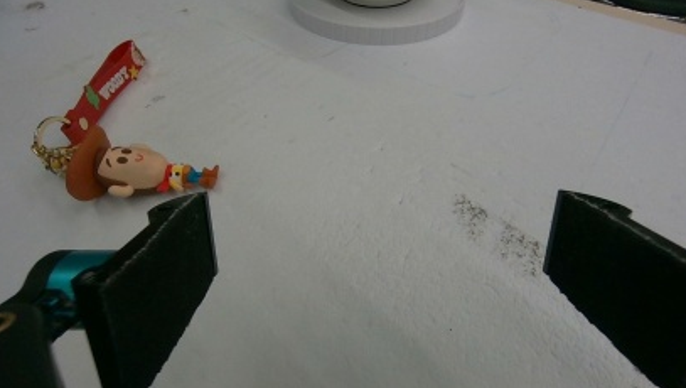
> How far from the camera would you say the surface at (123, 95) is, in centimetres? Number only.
26.0
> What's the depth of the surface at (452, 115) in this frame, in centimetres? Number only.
24.1
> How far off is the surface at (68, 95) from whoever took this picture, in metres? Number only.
0.260
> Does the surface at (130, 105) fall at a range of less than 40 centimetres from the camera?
yes
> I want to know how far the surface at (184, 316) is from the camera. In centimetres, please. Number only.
7.7
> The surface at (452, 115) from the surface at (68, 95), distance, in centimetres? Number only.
27.2
